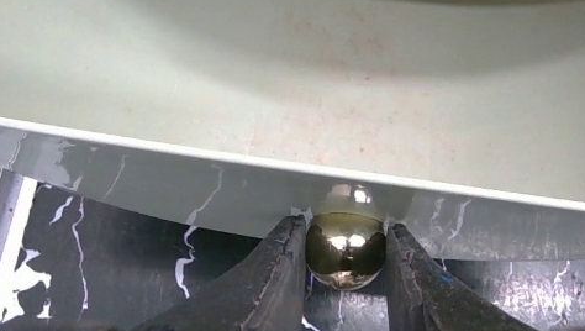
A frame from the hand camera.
### Tell me the distance from the viewpoint to the pale green drawer near 333,52.
1. 0.102 metres 2. 0.210 metres
2

### Which one is closer to the lens, the spot at pixel 21,203 or the spot at pixel 481,255, in this image?
1. the spot at pixel 481,255 2. the spot at pixel 21,203
1

### So how far away from us is the spot at pixel 4,205 in this picture?
1. 0.405 metres 2. 0.217 metres
2

### Is the spot at pixel 120,185 out past 0.08 metres from the camera?
1. No 2. Yes
2

### Is the spot at pixel 138,12 nearer the camera than the spot at pixel 17,61 is?
1. Yes 2. No
2

